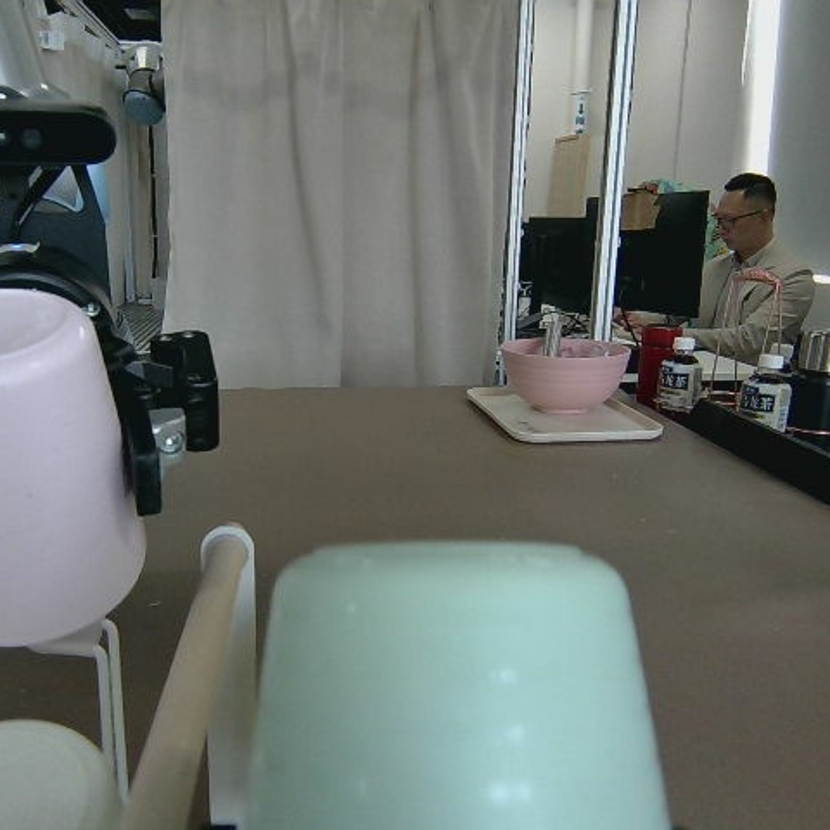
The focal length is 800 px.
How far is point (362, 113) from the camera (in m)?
1.88
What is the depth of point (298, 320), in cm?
195.1
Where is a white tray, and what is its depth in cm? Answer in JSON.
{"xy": [612, 422], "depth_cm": 115.8}
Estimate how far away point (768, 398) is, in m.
1.09
